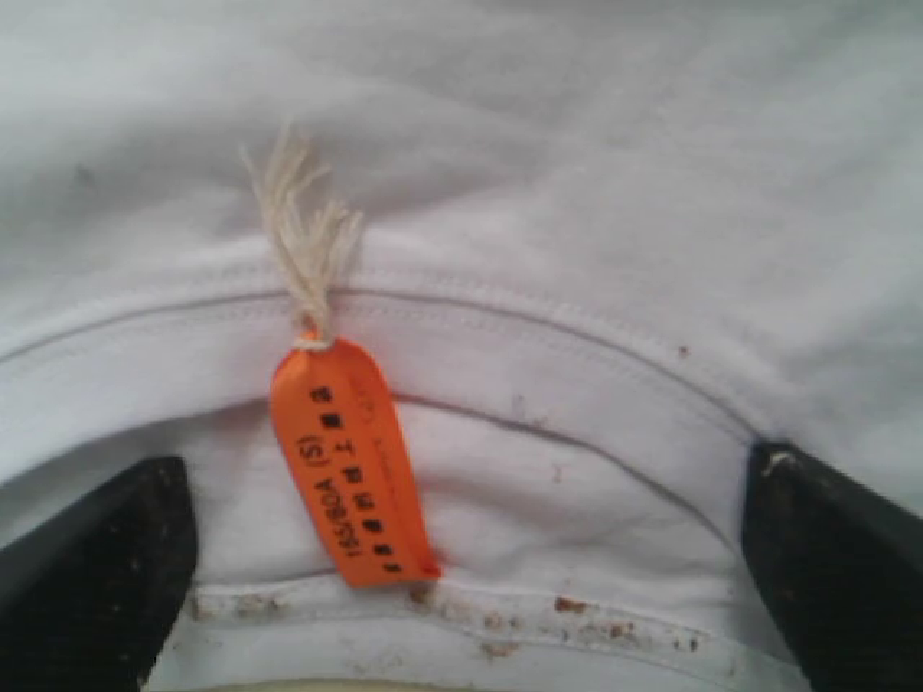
1. To aim straight at the orange neck tag at 354,462, how far up or down in the tool frame should the gripper travel? I need it in millimeters. Use signs: + is up.
12
2. To aim straight at the ribbed collar at 577,362, how far up or down in the tool frame should the gripper travel? I need it in millimeters. Count up as positive.
24
3. The orange neck tag at 354,462 sideways from the fingers: how far? I need it in millimeters. Use signs: + is right.
-18
4. I need to center on the ribbed collar at 577,362. Shift left or right?
right
